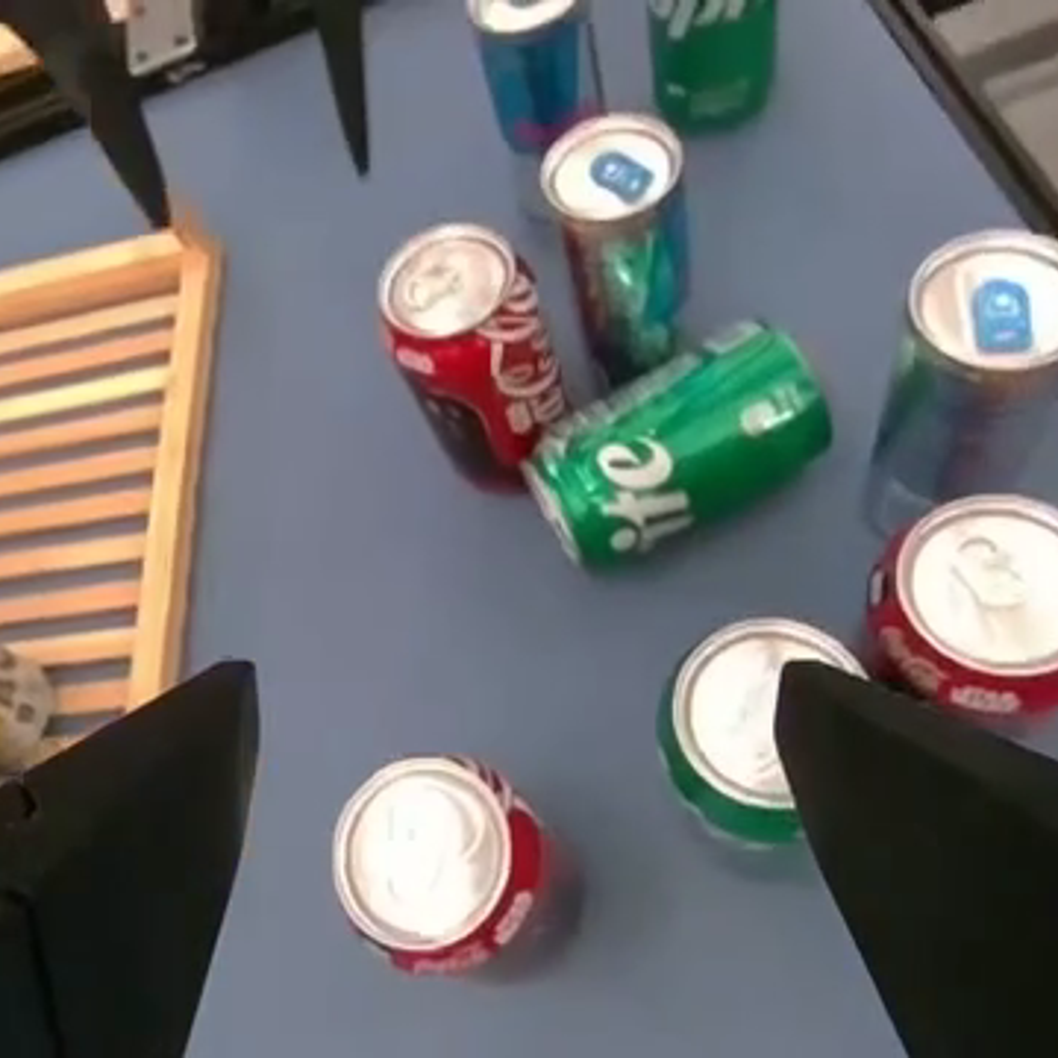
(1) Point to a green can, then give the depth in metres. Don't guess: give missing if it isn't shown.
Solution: (747, 721), 0.274 meters
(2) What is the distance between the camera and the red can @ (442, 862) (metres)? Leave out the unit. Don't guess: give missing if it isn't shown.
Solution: 0.279
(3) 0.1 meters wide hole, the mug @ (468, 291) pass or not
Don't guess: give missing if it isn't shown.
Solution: missing
